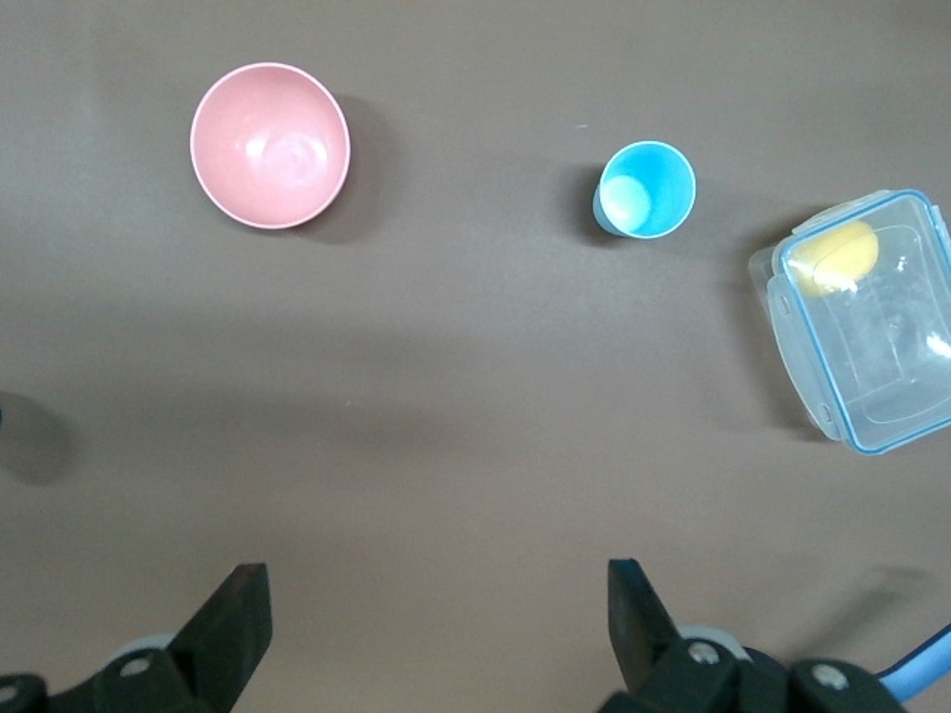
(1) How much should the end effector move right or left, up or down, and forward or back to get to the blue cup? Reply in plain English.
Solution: Getting the fingertips onto the blue cup requires moving 166 millimeters right, 167 millimeters up and 380 millimeters forward.
